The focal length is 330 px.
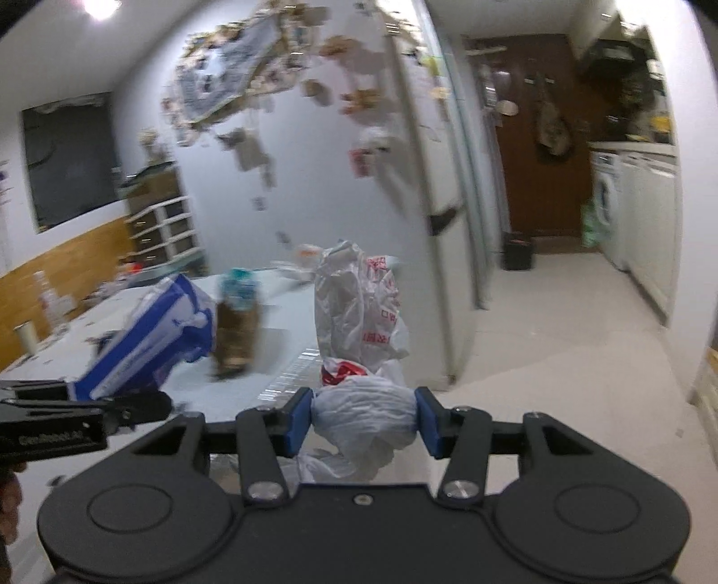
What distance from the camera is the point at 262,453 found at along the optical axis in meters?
0.072

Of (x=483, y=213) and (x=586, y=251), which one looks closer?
(x=483, y=213)

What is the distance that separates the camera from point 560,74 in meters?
2.024

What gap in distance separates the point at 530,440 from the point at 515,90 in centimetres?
323.1

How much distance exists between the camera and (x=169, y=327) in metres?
0.177

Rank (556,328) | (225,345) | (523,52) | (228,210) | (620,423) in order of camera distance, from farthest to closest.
(523,52) → (556,328) → (228,210) → (620,423) → (225,345)

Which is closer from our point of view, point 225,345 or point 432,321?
point 225,345

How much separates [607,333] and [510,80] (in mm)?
2333

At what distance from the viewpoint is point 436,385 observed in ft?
4.506

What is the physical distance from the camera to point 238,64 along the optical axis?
101.0 centimetres

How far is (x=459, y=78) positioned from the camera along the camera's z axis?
7.023 feet

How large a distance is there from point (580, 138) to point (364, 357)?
3.212 metres

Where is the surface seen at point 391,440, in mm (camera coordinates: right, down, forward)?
(9, 49, 122)

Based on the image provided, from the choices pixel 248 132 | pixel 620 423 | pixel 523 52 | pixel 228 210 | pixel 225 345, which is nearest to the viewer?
pixel 225 345

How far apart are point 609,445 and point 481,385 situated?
0.614 meters

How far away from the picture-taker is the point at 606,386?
1.095 meters

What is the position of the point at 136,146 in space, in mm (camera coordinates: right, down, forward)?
(-1370, -984, 1445)

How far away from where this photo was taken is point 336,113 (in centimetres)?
100.6

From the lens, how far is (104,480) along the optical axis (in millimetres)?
46

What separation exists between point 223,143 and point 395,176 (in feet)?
2.438

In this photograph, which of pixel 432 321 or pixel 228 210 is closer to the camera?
pixel 432 321

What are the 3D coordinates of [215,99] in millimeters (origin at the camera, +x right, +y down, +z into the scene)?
(-658, -923, 1121)

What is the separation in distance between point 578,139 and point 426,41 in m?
1.908
